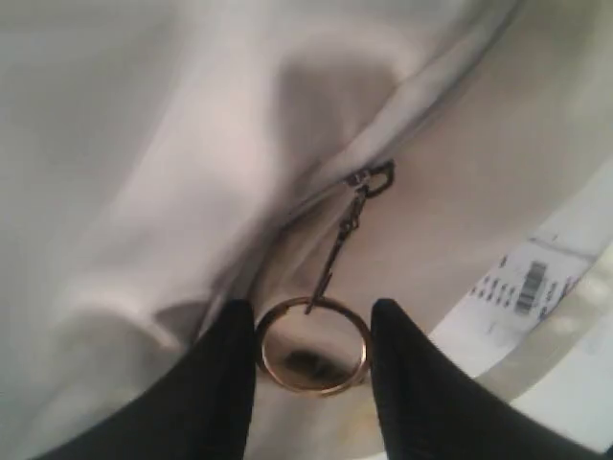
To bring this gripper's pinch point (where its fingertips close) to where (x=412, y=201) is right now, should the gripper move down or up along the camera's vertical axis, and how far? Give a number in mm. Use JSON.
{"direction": "up", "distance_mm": 35}

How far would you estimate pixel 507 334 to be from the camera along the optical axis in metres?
0.242

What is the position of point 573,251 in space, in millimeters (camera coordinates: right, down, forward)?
(132, 21, 234)

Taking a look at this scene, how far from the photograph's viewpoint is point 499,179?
233 millimetres

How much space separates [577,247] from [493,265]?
0.130ft

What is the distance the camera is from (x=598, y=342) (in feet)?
0.760

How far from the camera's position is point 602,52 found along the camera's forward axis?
224 mm

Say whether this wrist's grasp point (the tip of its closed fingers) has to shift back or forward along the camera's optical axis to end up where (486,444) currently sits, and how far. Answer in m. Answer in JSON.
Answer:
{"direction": "back", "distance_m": 0.058}

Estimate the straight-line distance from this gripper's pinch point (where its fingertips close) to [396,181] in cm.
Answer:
12.6

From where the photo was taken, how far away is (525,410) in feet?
0.780

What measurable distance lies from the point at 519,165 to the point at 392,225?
0.226 feet

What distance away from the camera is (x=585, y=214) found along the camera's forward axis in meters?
0.232

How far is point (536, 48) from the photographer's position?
22.4 centimetres

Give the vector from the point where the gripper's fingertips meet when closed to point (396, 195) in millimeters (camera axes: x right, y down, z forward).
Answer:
(43, -38, 111)

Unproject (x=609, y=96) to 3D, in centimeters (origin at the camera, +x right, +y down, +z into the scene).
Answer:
(14.4, -5.3, 22.6)

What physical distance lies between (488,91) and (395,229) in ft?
0.259

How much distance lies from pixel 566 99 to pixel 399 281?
0.118m

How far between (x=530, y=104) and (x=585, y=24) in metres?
0.044

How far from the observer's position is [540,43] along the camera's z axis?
0.225 m

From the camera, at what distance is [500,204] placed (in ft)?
0.774

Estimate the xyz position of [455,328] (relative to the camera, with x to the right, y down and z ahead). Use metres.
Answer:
(0.078, 0.062, 0.247)

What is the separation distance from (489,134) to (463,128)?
14 millimetres
